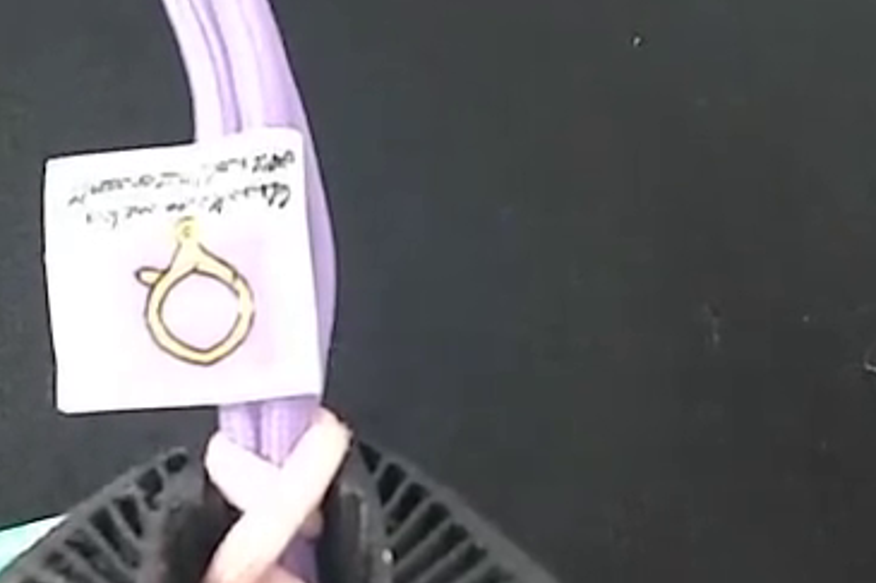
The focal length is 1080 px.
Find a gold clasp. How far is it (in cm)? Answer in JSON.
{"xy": [190, 257], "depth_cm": 13.4}
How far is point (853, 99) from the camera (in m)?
0.37
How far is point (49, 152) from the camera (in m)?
0.38
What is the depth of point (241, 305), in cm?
13.3
